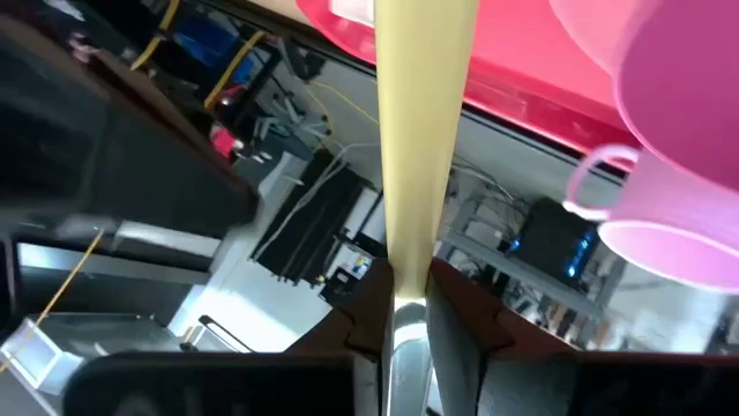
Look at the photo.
**Question:** depth of pixel <708, 141>
Use feet. Number only.
**Answer:** 0.5

**Question:** Is it the case that pixel <206, 307> is closer to the camera than pixel <360, 247>?
**Answer:** No

**Question:** Tell me the distance between pixel <708, 141> and pixel <360, 247>. Use feet. Number only.
**Answer:** 10.1

**Question:** Would pixel <641, 37> be farther from the viewpoint than pixel <21, 99>?
**Answer:** Yes

**Question:** which one is more distant pixel <281, 119> or pixel <154, 307>
**Answer:** pixel <154, 307>

**Question:** Let me check the distance from pixel <154, 307> to pixel <641, 37>. Use feet. Number only.
**Answer:** 16.5

